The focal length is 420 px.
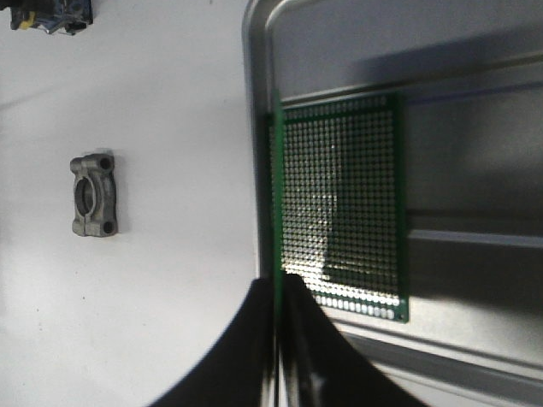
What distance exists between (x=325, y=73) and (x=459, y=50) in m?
0.048

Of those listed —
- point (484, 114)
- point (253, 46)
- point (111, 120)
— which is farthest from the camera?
point (111, 120)

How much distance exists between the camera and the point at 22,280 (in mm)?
389

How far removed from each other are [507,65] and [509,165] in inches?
1.12

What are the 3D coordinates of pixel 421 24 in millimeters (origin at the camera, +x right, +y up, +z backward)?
(48, 57, -134)

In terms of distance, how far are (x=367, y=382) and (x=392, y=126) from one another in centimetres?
9.7

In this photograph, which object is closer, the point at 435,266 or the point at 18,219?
the point at 435,266

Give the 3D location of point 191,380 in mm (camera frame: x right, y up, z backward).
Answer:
(-13, -29, -70)

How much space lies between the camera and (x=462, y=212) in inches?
5.18

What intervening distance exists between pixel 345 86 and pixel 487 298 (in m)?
0.085

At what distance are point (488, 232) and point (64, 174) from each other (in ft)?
0.952

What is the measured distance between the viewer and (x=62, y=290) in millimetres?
333

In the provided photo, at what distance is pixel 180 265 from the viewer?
0.762ft

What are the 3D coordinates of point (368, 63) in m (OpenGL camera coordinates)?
(0.034, 0.049, -0.147)

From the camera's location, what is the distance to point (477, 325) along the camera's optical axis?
0.434ft

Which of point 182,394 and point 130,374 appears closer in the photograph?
point 182,394

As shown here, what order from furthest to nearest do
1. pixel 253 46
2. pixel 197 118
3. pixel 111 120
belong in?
pixel 111 120
pixel 197 118
pixel 253 46

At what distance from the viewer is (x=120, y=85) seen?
255 mm

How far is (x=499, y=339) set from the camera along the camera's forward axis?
12.9 cm

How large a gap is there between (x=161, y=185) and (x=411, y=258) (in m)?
0.147

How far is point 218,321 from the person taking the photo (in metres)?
0.215

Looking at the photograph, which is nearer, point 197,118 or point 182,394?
point 182,394

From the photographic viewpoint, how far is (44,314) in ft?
1.186
